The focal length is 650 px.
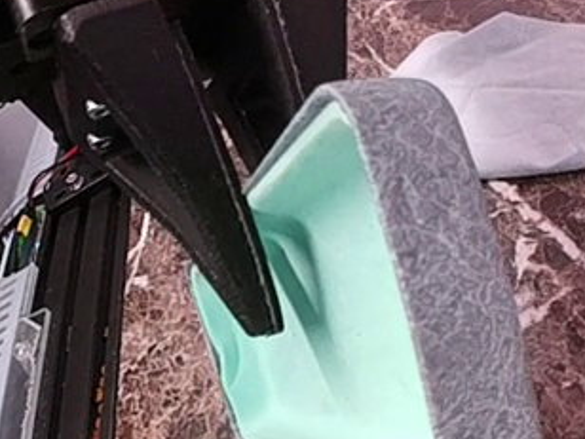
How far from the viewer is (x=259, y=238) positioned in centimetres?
13.4

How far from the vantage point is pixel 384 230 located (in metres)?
0.08

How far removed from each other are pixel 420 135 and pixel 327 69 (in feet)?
0.22

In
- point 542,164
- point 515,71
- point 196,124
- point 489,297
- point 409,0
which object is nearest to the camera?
point 489,297

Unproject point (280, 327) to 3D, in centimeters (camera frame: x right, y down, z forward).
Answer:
(-0.3, 2.3, 13.8)

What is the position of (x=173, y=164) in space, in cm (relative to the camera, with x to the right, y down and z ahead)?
(-2.3, -1.1, 12.6)

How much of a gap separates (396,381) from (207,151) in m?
0.06

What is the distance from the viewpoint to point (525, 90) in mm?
305

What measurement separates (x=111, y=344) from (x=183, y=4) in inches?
9.39

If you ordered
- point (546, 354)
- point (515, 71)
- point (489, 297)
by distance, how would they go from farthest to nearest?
point (515, 71), point (546, 354), point (489, 297)

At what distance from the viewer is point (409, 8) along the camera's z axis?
1.330ft

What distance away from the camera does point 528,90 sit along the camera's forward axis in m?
0.30

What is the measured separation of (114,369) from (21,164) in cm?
30.8

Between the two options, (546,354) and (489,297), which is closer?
(489,297)

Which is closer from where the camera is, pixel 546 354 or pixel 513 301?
pixel 513 301

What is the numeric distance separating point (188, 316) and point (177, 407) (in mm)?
52

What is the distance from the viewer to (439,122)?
80mm

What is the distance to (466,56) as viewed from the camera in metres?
0.34

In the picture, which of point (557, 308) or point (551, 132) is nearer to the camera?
point (557, 308)

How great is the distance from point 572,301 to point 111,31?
18.6 cm

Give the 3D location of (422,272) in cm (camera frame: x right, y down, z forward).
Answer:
(1.6, 0.6, 7.7)

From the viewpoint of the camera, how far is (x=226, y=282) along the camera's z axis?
0.14 metres

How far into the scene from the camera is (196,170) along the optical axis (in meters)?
0.13
